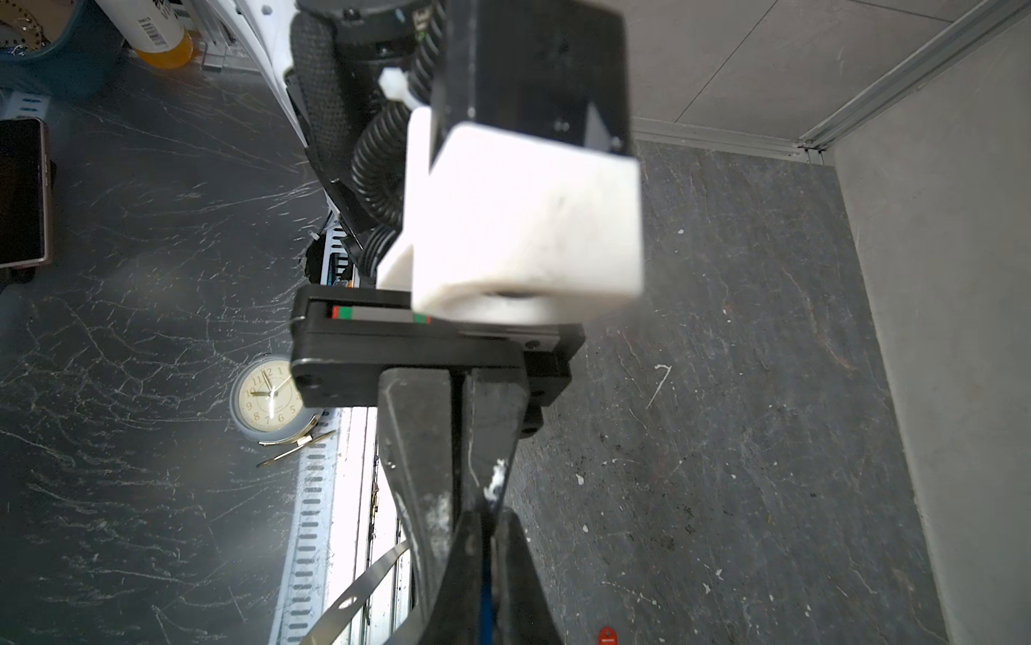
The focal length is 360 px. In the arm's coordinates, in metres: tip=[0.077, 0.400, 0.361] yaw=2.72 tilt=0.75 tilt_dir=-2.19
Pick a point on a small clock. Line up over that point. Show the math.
Small clock: at (274, 417)
Going straight down, the gripper lands at: (435, 449)
Gap right in the image ≈ -0.162 m
Gap up in the image ≈ 0.033 m
Image right, in the arm's axes = (cos(yaw), sin(yaw)) = (cos(2.72), sin(2.72)) = (-0.912, 0.409)
Image up, in the arm's axes = (-sin(yaw), cos(yaw)) = (-0.409, -0.912)
Move = gap right * image right + gap up * image up = -0.162 * (-0.912, 0.409) + 0.033 * (-0.409, -0.912) = (0.134, -0.096) m
New position = tip + move = (0.077, 0.400) + (0.134, -0.096) = (0.211, 0.304) m
Length of the move = sqrt(0.134^2 + (-0.096)^2) = 0.165 m
Already lined up (within 0.02 m)? 0.165 >= 0.02, so no
